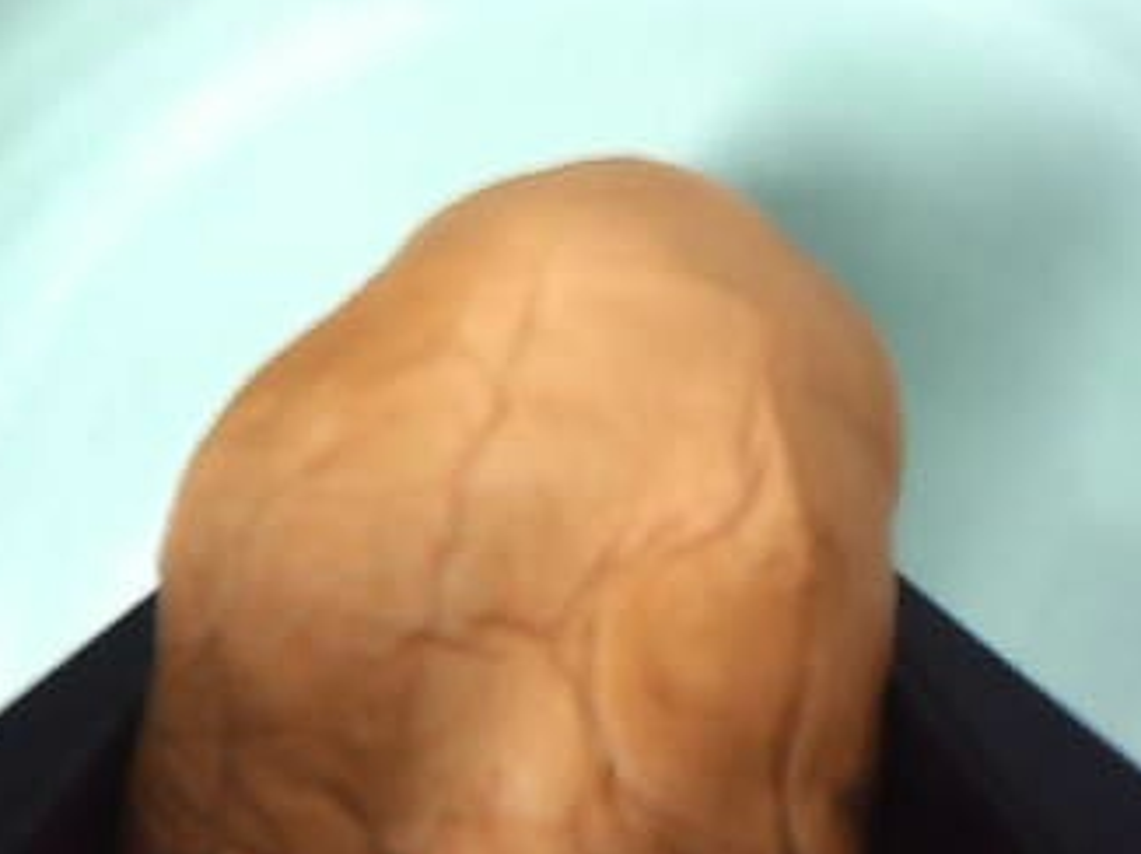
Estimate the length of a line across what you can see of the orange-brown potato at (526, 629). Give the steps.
True span ≈ 4.2 cm
Edge pixels: (163, 612), (887, 646)
Span in the image = √((887 - 163)² + (646 - 612)²) = 725 px
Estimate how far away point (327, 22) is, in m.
0.165
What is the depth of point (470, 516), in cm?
8.6
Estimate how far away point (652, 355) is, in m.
0.090
